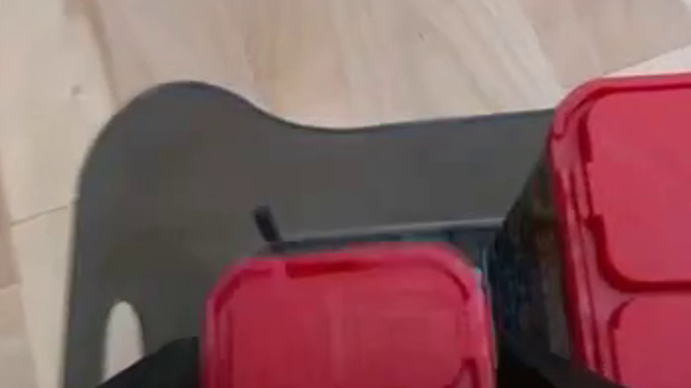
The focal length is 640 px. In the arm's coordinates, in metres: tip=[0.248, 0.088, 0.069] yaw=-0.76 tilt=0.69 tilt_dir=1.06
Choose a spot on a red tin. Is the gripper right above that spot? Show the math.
Red tin: pixel (343, 387)
Spot straight below the gripper: (350, 363)
Offset right in the picture ≈ 0.001 m
Offset up in the picture ≈ -0.006 m
Picture right, in the arm's axes = (cos(yaw), sin(yaw)) = (cos(-0.76), sin(-0.76)) = (0.725, -0.689)
Picture up, in the arm's axes = (-sin(yaw), cos(yaw)) = (0.689, 0.725)
Move = offset right * picture right + offset up * picture up = 0.001 * (0.725, -0.689) + (-0.006) * (0.689, 0.725) = (-0.003, -0.005) m
Goal = tip + move = (0.248, 0.088) + (-0.003, -0.005) = (0.245, 0.083) m
Length of the move = sqrt((-0.003)^2 + (-0.005)^2) = 0.006 m
Lined up (within 0.02 m)? 0.006 < 0.02, so yes
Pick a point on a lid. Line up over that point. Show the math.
Lid: pixel (343, 321)
Spot straight below the gripper: (350, 363)
Offset right in the picture ≈ 0.000 m
Offset up in the picture ≈ 0.004 m
Picture right, in the arm's axes = (cos(yaw), sin(yaw)) = (cos(-0.76), sin(-0.76)) = (0.725, -0.689)
Picture up, in the arm's axes = (-sin(yaw), cos(yaw)) = (0.689, 0.725)
Move = offset right * picture right + offset up * picture up = 0.000 * (0.725, -0.689) + 0.004 * (0.689, 0.725) = (0.003, 0.003) m
Goal = tip + move = (0.248, 0.088) + (0.003, 0.003) = (0.251, 0.091) m
Length of the move = sqrt(0.003^2 + 0.003^2) = 0.004 m
Already lined up (within 0.02 m)? 0.004 < 0.02, so yes
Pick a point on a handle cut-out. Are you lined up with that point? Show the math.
Handle cut-out: pixel (117, 321)
Spot straight below the gripper: (350, 363)
Offset right in the picture ≈ -0.080 m
Offset up in the picture ≈ 0.025 m
Picture right, in the arm's axes = (cos(yaw), sin(yaw)) = (cos(-0.76), sin(-0.76)) = (0.725, -0.689)
Picture up, in the arm's axes = (-sin(yaw), cos(yaw)) = (0.689, 0.725)
Move = offset right * picture right + offset up * picture up = -0.080 * (0.725, -0.689) + 0.025 * (0.689, 0.725) = (-0.041, 0.073) m
Goal = tip + move = (0.248, 0.088) + (-0.041, 0.073) = (0.207, 0.161) m
Length of the move = sqrt((-0.041)^2 + 0.073^2) = 0.084 m
Lined up (within 0.02 m)? 0.084 >= 0.02, so no
